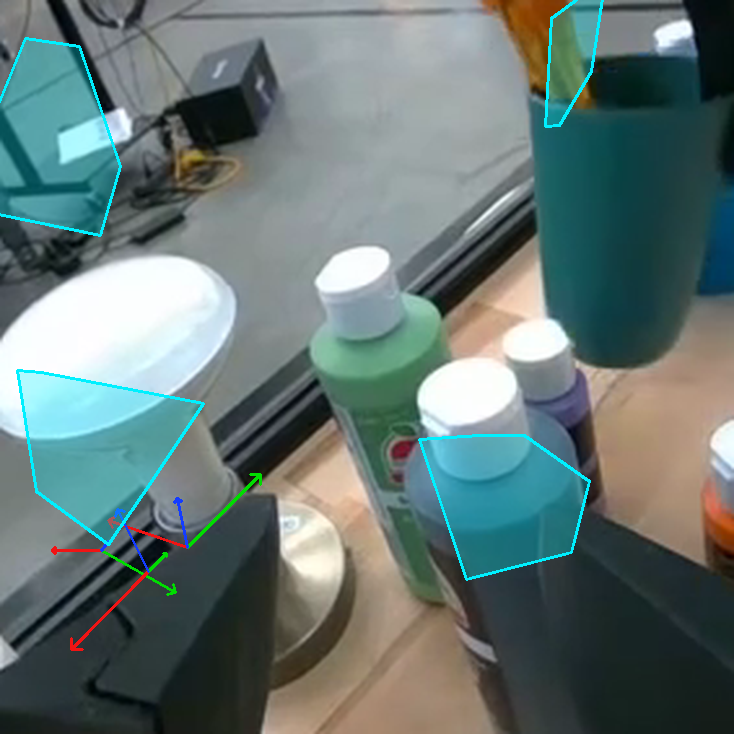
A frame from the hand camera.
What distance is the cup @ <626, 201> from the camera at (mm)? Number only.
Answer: 329
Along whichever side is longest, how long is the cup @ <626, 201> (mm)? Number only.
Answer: 135
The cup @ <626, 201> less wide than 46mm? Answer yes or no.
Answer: no
